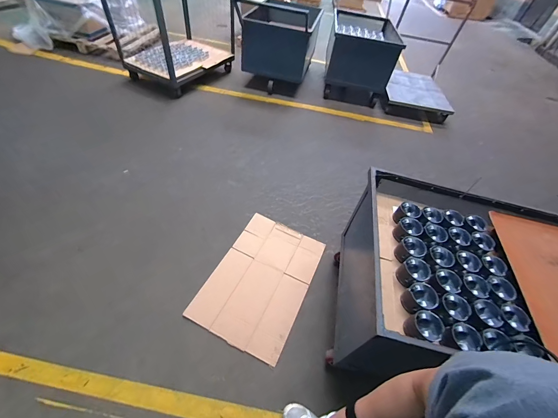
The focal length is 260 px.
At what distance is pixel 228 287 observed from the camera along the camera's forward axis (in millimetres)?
1370

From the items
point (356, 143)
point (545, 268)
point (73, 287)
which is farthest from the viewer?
point (356, 143)

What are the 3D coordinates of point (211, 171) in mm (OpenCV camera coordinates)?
(-539, -302, 2043)

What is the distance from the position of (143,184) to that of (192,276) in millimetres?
898

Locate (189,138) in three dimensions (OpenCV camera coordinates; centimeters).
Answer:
(-85.9, -67.4, 245.1)

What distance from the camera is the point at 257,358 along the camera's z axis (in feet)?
3.929

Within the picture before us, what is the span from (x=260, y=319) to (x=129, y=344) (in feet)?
1.960

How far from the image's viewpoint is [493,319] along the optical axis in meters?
0.822

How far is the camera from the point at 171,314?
4.069ft

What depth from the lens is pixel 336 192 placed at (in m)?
2.013

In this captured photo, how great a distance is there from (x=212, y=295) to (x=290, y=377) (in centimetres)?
53.3

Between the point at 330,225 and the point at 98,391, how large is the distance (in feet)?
4.785

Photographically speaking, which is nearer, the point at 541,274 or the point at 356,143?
the point at 541,274

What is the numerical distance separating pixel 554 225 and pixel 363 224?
2.592 ft

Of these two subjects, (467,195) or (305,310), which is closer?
(467,195)

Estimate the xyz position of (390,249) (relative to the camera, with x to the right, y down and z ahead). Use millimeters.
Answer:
(444, 163, 1026)

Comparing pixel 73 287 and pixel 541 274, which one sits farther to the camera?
pixel 73 287

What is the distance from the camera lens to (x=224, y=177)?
1994mm

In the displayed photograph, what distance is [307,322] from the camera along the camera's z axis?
1328 mm

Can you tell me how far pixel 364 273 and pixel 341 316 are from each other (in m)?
0.211

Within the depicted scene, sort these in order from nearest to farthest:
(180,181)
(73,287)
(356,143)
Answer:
(73,287)
(180,181)
(356,143)

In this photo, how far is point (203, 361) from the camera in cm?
117.6

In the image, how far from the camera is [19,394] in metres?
1.124
